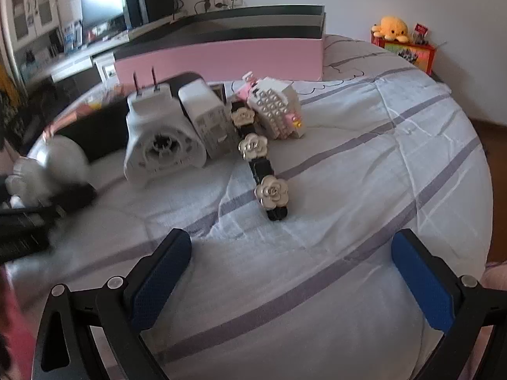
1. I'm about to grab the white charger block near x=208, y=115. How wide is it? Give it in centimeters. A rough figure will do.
2 centimeters
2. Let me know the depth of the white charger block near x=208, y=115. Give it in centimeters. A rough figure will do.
14 centimeters
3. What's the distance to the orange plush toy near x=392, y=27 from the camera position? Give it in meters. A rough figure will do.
0.94 meters
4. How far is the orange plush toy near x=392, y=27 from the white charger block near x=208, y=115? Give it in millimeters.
1149 millimeters
